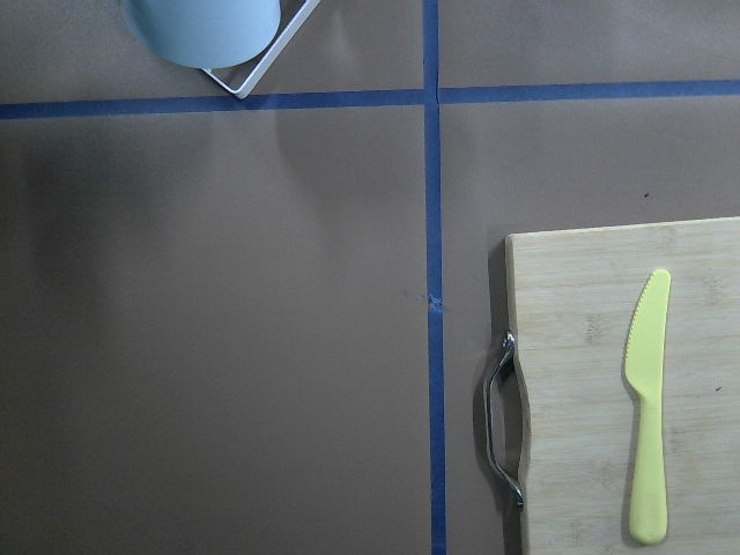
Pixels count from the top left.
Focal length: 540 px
### Kindly provide the distance between the spot at [168, 507] and the spot at [36, 60]. [cm]
About 29.5 cm apart.

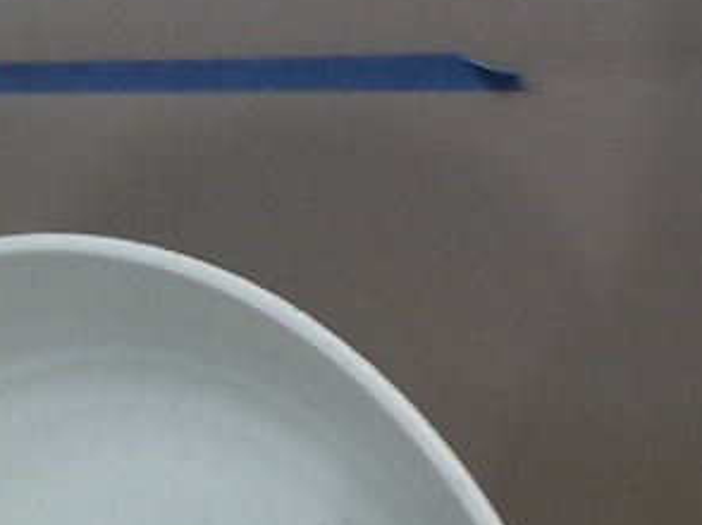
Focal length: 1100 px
### Kindly provide the distance between the spot at [44, 34] and the spot at [605, 521]. [cm]
About 22.4 cm apart.

